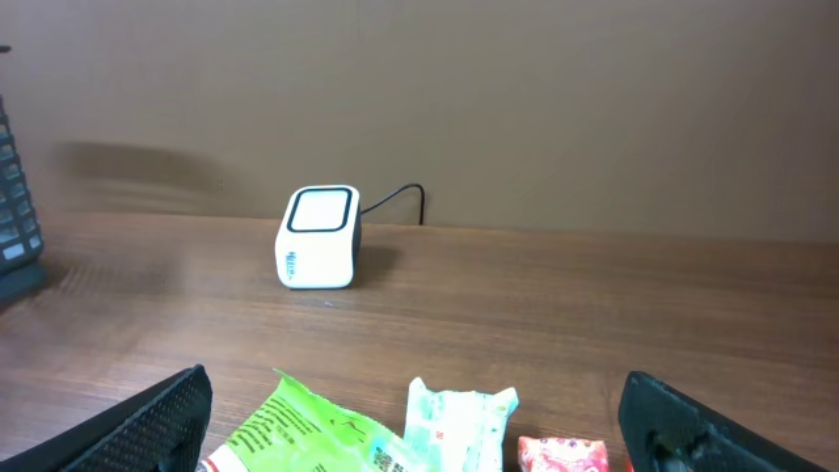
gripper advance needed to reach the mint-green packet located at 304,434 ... 11.5cm
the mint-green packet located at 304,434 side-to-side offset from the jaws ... 6.9cm to the left
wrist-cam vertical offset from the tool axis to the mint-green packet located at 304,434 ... 15.0cm down
